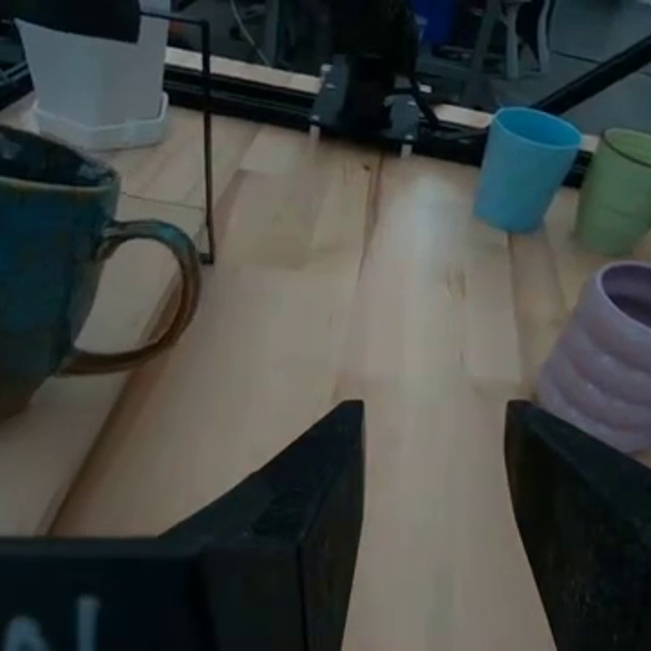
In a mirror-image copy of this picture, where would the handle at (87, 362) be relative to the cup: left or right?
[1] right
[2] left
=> 1
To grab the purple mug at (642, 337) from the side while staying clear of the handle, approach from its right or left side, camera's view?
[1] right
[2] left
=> 1
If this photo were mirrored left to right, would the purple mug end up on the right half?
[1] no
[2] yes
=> 1
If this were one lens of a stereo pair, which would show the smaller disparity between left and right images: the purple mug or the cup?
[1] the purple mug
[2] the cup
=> 2
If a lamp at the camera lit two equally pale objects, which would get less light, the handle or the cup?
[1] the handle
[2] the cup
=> 2
